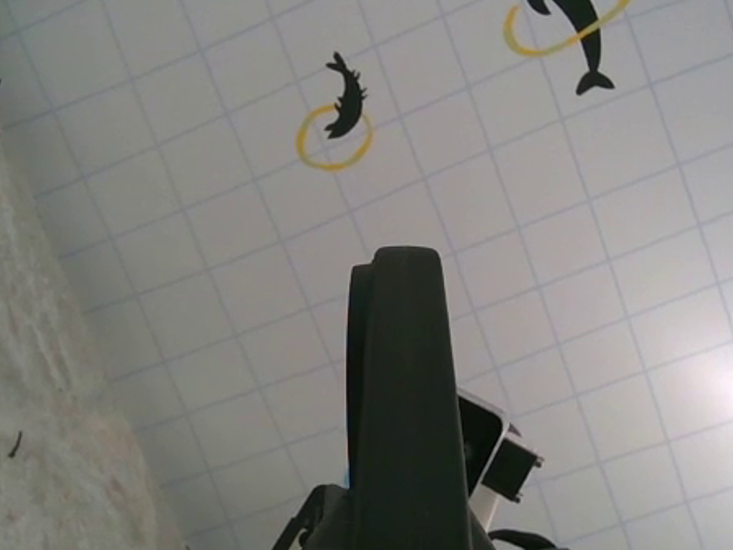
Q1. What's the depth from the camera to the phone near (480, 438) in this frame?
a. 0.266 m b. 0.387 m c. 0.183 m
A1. a. 0.266 m

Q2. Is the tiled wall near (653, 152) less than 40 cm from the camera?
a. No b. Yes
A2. a. No

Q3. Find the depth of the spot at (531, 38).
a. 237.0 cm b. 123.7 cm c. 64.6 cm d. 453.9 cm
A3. c. 64.6 cm

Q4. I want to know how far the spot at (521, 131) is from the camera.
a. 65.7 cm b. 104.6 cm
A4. a. 65.7 cm

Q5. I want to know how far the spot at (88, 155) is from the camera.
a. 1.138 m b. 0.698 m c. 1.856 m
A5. b. 0.698 m

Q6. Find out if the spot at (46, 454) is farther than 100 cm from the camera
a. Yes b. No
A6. b. No

